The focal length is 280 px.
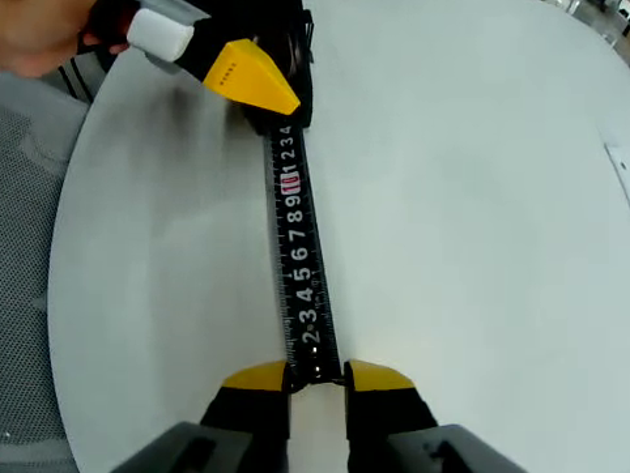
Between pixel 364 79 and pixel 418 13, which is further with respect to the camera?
pixel 418 13

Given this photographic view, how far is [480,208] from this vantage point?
0.153 meters

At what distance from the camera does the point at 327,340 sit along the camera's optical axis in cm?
11.4

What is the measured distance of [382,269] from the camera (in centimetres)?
14.6

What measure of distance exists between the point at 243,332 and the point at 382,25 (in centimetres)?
30.1

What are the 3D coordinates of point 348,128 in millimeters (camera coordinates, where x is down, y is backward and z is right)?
(-73, -175, 22)

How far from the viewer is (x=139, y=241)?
16.3 centimetres

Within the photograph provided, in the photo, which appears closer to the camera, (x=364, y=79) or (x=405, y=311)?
(x=405, y=311)

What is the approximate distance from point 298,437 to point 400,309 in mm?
91

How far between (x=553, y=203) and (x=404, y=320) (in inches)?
5.92

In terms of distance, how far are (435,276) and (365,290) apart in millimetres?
41

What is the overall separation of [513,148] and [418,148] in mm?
84

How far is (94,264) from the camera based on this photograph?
0.160 m

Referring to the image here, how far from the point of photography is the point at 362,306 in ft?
0.463

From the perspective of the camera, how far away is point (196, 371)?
0.445 feet

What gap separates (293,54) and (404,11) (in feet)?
0.720

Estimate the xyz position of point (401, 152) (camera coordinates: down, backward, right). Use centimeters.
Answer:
(-5.5, -16.7, 5.6)

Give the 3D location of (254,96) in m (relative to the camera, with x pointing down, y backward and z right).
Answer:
(-0.074, -0.130, -0.033)

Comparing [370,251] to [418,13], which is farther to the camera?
[418,13]

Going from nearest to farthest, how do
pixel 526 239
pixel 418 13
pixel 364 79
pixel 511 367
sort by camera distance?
pixel 511 367 → pixel 526 239 → pixel 364 79 → pixel 418 13

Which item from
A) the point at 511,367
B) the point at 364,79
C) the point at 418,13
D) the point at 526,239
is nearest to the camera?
the point at 511,367

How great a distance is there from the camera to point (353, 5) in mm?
234

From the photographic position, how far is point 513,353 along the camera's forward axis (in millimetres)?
124
